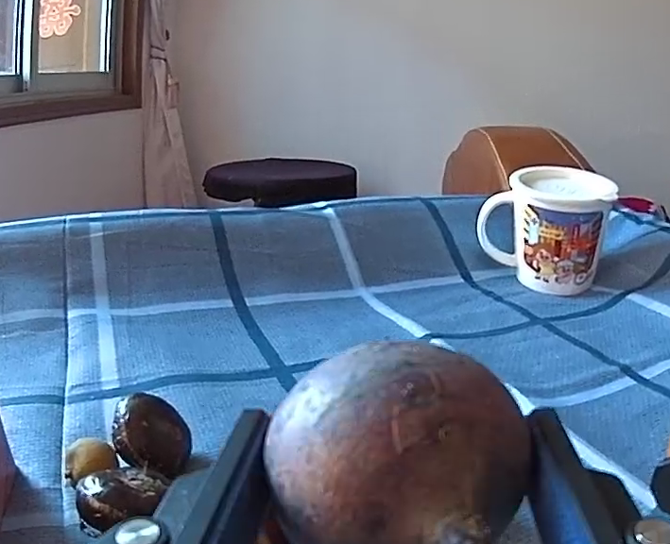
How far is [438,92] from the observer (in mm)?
2473

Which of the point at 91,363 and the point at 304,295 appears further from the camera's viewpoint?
the point at 304,295

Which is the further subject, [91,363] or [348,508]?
[91,363]

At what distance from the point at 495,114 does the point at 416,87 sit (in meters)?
0.379

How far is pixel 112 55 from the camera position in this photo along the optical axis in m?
2.173

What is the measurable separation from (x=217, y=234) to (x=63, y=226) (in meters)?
0.135

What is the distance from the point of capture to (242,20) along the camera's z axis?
8.140 feet

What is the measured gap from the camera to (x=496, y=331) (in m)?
0.412

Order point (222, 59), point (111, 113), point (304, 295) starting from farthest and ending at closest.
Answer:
point (222, 59)
point (111, 113)
point (304, 295)

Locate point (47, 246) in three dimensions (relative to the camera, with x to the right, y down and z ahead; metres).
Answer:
(-0.237, -0.020, 0.435)

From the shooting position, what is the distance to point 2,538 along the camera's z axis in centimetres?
19.7

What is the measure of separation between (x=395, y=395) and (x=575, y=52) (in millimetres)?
2674

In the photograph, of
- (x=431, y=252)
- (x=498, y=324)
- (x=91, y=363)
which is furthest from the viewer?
(x=431, y=252)

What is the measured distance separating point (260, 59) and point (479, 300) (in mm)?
2332

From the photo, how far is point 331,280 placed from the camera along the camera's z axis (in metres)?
0.485

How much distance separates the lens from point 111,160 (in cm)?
218.6

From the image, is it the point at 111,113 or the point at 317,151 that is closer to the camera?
the point at 111,113

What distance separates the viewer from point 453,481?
8.7 centimetres

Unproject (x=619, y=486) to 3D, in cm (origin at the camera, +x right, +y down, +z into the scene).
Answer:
(4.8, 3.7, 8.5)

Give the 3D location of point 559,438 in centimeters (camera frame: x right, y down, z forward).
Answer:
(4.2, 3.2, 10.0)

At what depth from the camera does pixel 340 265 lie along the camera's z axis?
1.627 feet

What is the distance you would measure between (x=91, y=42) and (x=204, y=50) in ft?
1.904

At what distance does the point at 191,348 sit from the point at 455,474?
12.11 inches
